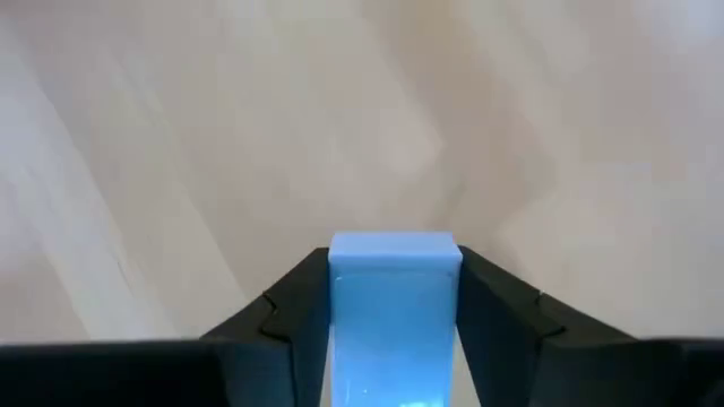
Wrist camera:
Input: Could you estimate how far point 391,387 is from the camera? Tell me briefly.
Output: 97 mm.
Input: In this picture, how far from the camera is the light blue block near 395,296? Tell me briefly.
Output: Somewhere near 91 mm.
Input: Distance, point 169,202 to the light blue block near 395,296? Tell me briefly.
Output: I'd say 167 mm.
